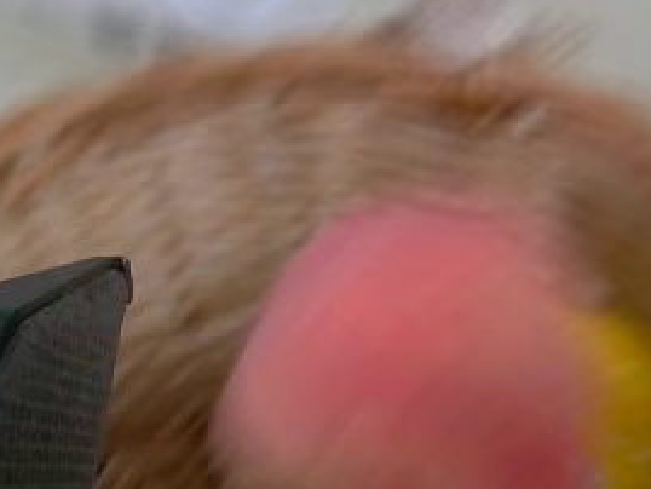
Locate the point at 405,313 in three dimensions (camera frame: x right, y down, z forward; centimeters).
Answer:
(1.3, 1.1, 15.3)

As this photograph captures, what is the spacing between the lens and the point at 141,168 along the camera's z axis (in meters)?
0.23

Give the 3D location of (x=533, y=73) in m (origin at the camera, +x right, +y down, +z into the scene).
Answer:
(0.043, -0.035, 0.194)

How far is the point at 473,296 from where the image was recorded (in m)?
0.15

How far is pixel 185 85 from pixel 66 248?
5.0 cm

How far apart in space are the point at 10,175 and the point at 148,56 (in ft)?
0.58

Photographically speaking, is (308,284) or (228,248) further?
(228,248)

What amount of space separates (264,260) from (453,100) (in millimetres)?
71

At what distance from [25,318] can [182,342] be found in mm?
173

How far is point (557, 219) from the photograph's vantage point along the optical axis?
0.20 metres

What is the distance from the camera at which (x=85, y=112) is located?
22.0cm

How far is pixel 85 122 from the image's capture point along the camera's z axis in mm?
222

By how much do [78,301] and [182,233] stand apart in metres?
0.15

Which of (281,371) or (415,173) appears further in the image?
(415,173)

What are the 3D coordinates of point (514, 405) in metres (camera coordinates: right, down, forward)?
(0.030, 0.026, 0.151)

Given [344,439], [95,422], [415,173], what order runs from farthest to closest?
[415,173]
[344,439]
[95,422]

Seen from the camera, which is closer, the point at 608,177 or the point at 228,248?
the point at 608,177

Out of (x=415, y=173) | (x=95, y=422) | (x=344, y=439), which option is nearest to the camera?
(x=95, y=422)

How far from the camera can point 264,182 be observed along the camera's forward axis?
0.24 meters

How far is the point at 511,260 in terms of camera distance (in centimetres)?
16.1

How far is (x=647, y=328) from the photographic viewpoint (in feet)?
0.60

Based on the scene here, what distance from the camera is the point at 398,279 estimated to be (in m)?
0.16

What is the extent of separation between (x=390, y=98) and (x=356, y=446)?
89 mm
